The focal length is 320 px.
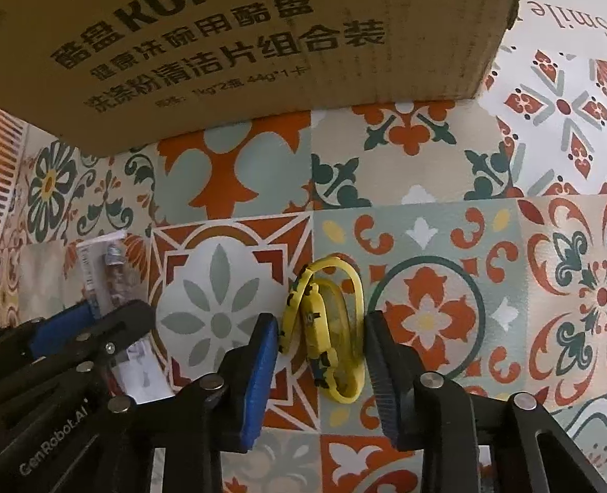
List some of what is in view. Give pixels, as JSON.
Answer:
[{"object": "yellow coiled band", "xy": [322, 327]}]

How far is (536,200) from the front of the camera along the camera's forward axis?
11.3 cm

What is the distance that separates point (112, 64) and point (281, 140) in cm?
8.7

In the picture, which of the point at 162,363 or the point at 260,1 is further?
the point at 162,363

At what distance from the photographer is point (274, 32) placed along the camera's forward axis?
0.088 metres

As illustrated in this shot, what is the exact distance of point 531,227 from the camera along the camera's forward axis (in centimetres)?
11.3

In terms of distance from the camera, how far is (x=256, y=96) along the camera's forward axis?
0.129m

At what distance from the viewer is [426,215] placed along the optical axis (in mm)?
126

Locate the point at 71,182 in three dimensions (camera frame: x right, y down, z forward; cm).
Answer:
(-17.8, -4.7, 19.3)

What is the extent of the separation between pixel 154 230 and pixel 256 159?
69 millimetres

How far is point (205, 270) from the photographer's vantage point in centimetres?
14.9

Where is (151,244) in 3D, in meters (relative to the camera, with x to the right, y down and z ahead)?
(-0.083, -0.001, 0.160)

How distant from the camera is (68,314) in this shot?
0.128m

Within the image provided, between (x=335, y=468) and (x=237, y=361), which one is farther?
(x=335, y=468)

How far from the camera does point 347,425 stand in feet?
0.399

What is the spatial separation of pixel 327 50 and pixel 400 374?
0.357ft

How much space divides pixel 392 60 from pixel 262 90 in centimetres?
5.6
